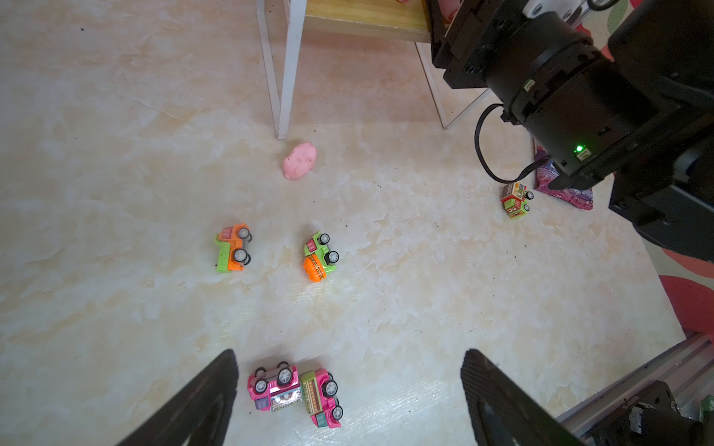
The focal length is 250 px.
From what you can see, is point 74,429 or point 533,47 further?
point 74,429

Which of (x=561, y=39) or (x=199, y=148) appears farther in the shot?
(x=199, y=148)

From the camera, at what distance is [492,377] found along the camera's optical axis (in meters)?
0.077

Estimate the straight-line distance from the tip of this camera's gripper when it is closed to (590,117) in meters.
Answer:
0.195

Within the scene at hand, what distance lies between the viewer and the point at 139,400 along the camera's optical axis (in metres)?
0.226

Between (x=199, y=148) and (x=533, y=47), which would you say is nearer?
(x=533, y=47)

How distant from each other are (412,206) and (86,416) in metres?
0.396

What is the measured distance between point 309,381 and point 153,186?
10.13 inches

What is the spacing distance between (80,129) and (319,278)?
29.8 cm

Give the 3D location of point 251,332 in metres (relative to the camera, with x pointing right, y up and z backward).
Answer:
(-0.107, -0.114, -0.267)

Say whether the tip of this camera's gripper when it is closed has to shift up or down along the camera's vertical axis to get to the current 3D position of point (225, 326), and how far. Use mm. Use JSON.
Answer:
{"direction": "down", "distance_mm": 55}

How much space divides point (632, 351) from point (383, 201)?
0.505 metres

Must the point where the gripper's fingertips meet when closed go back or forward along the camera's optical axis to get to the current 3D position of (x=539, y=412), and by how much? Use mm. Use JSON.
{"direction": "back", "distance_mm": 30}

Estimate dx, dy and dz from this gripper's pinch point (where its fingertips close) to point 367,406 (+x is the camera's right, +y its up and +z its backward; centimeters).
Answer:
(1.8, -14.8, -18.8)

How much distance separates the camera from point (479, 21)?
17.8 cm

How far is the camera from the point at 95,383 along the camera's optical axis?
0.220 meters

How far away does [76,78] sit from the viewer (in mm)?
280

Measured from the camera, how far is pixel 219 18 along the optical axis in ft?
1.176

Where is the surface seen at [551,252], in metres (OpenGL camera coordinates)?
(0.350, -0.057, -0.438)

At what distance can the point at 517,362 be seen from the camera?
35.7cm

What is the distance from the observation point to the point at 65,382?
8.44 inches

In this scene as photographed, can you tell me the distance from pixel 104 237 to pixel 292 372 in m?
0.226

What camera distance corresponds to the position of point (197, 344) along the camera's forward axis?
25.0 cm

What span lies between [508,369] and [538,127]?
1.055 feet

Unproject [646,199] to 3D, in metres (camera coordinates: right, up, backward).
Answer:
(0.179, 0.010, -0.152)

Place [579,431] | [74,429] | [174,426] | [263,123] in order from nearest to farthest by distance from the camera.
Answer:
1. [174,426]
2. [74,429]
3. [263,123]
4. [579,431]

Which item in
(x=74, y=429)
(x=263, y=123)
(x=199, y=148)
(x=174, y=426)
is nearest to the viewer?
(x=174, y=426)
